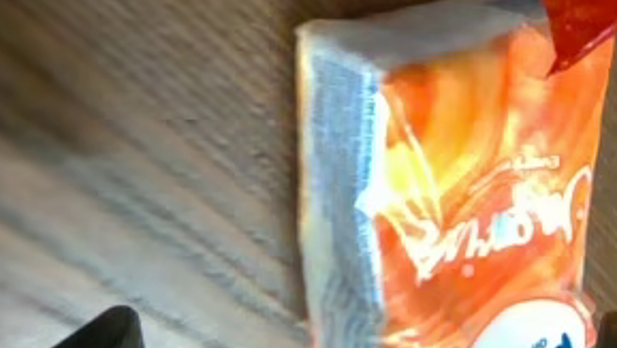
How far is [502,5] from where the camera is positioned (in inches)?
4.58

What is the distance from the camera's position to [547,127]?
11.0cm

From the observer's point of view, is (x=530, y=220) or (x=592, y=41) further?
(x=530, y=220)

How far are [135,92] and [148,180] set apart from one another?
0.016 metres

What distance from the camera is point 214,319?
0.138 meters

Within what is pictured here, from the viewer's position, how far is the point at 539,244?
11.9cm

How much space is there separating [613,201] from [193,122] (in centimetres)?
11.2

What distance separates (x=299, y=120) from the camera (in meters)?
0.127

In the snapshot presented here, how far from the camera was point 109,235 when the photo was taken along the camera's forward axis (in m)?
0.122

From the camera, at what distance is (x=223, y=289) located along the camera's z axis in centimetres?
13.6

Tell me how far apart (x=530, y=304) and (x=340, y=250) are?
3.6 centimetres

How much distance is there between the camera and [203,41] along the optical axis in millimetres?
115

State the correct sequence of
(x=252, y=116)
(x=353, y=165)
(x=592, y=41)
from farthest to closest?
(x=252, y=116), (x=353, y=165), (x=592, y=41)

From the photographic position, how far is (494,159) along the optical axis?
0.351ft

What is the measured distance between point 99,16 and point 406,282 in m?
0.063

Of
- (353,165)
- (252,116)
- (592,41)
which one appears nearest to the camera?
(592,41)

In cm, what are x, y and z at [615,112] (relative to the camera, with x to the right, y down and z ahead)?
(7.4, -1.5, 16.0)

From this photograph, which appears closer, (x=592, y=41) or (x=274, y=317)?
(x=592, y=41)

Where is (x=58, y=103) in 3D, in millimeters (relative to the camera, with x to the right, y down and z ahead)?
(-38, -11, 110)

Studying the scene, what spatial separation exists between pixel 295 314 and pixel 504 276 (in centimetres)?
4.6

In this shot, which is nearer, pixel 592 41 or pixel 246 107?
pixel 592 41

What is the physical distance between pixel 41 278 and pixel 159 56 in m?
0.042

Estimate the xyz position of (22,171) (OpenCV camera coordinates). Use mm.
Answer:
(-44, -1, 112)
